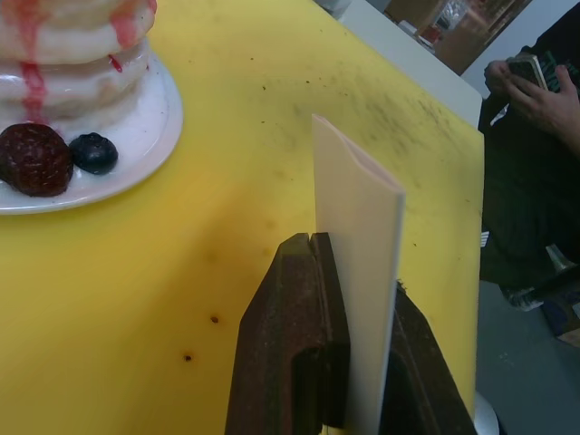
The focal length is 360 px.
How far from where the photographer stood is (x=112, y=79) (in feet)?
0.363

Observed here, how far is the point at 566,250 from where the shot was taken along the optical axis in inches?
35.08

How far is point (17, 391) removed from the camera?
0.083m

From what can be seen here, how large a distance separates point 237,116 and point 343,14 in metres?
0.333

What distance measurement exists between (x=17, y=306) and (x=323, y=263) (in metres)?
0.081

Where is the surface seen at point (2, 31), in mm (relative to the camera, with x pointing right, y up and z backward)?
(-66, 43, -80)

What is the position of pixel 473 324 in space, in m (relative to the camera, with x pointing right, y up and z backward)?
(0.094, -0.055, -0.183)

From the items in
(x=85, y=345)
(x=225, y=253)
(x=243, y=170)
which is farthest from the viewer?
(x=243, y=170)

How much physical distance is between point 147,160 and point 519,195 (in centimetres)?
93.0

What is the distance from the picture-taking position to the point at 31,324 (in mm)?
91

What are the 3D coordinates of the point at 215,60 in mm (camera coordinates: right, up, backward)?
(-45, 92, -206)

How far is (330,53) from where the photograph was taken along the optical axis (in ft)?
0.980

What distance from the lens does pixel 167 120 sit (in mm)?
143

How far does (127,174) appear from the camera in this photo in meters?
0.119

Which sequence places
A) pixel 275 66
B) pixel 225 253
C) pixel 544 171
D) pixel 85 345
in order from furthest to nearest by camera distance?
pixel 544 171 > pixel 275 66 > pixel 225 253 > pixel 85 345

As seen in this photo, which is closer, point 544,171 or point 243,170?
point 243,170

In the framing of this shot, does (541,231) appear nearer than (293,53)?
No

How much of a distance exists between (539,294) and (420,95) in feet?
2.846

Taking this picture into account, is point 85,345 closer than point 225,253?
Yes

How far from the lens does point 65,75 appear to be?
98 mm

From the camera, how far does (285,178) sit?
0.573ft

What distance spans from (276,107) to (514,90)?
2.394ft

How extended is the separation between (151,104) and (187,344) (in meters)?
0.093
